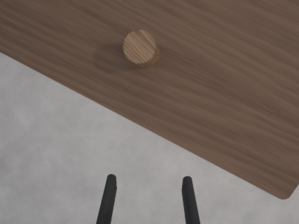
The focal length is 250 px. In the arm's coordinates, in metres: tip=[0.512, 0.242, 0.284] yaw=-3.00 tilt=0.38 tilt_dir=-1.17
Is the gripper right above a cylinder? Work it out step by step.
Cylinder: pixel (141, 48)
Where the gripper would land: (169, 114)
Error right in the image: about -0.042 m
Error up in the image: about 0.106 m
Image right, in the arm's axes = (cos(yaw), sin(yaw)) = (cos(-3.00), sin(-3.00)) = (-0.990, -0.141)
Image up, in the arm's axes = (-sin(yaw), cos(yaw)) = (0.141, -0.990)
Move = error right * image right + error up * image up = -0.042 * (-0.990, -0.141) + 0.106 * (0.141, -0.990) = (0.057, -0.099) m
Target = tip + move = (0.512, 0.242) + (0.057, -0.099) = (0.569, 0.143) m
Distance to move = sqrt(0.057^2 + (-0.099)^2) = 0.114 m
Lined up (within 0.02 m)? 0.114 >= 0.02, so no
